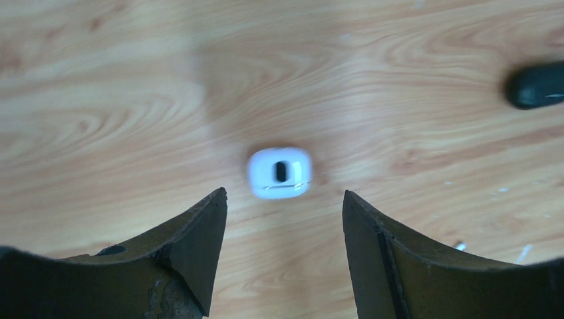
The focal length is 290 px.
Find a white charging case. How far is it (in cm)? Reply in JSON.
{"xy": [279, 164], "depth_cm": 23.9}
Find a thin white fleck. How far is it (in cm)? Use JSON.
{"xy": [527, 247], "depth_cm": 34.7}
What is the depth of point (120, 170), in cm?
24.5
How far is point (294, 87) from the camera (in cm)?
24.1
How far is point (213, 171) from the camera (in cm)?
25.7
